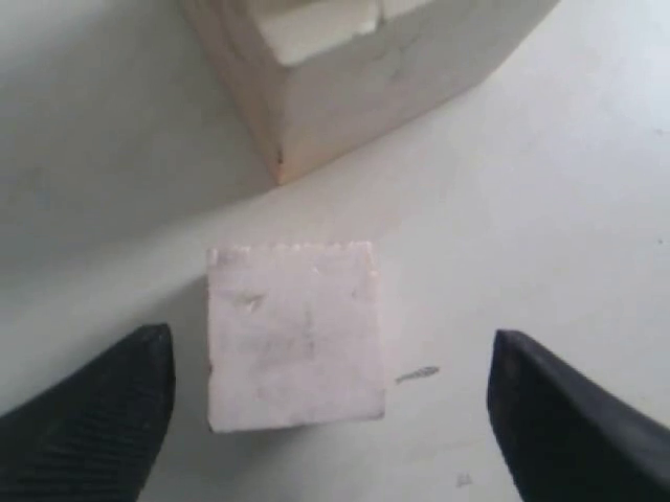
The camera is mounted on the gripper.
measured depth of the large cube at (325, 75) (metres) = 0.10
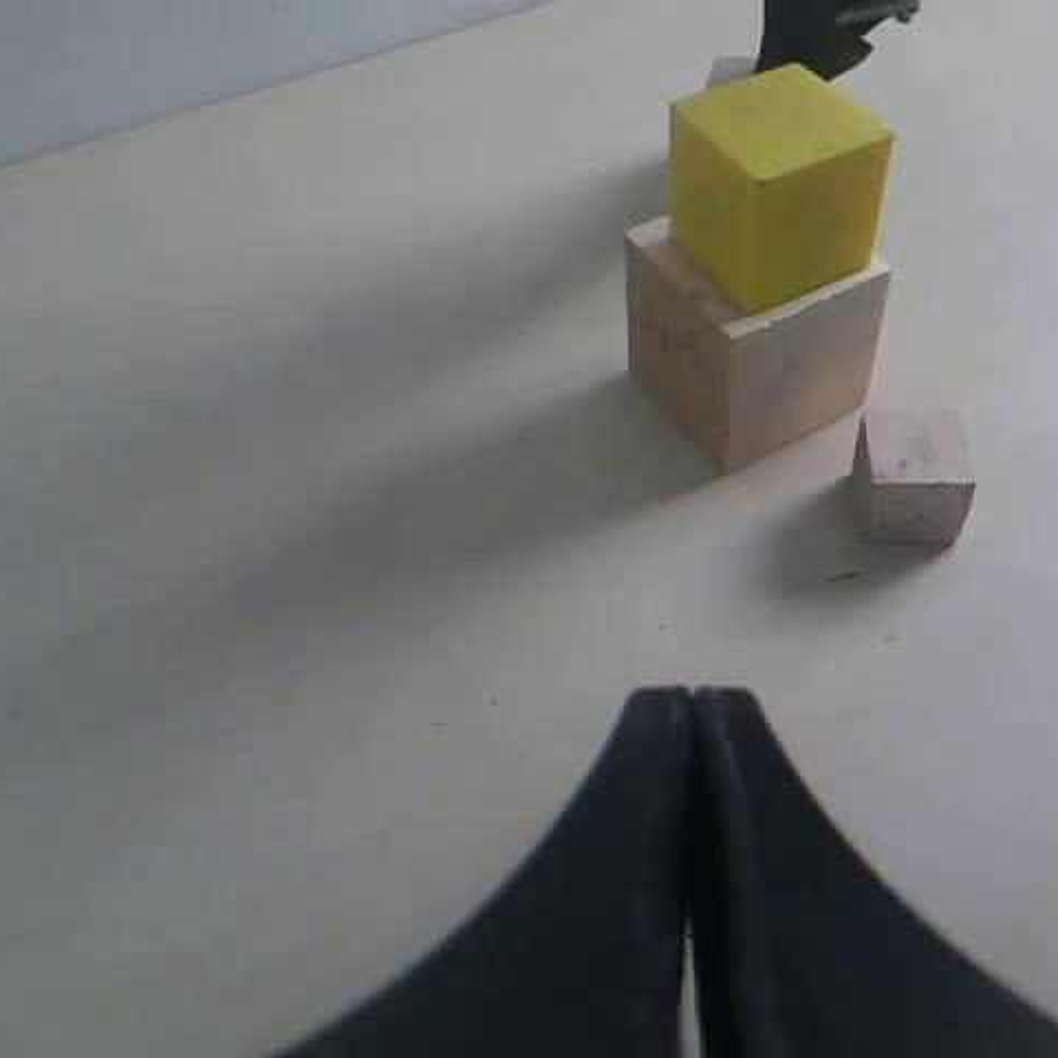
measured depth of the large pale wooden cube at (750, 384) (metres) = 0.44
